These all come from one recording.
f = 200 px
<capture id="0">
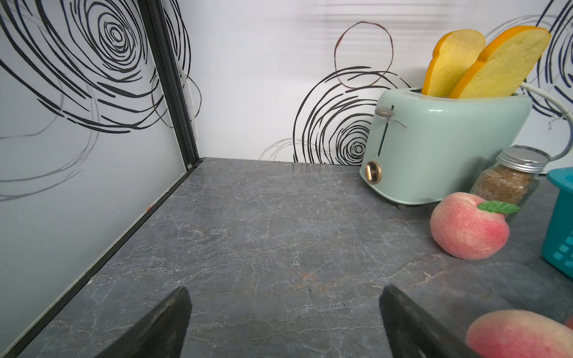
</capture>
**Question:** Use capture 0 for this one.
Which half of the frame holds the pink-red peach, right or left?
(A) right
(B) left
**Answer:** A

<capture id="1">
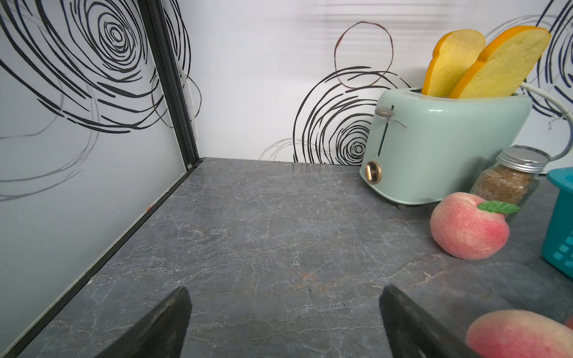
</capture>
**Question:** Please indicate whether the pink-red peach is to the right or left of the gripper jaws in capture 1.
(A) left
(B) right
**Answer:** B

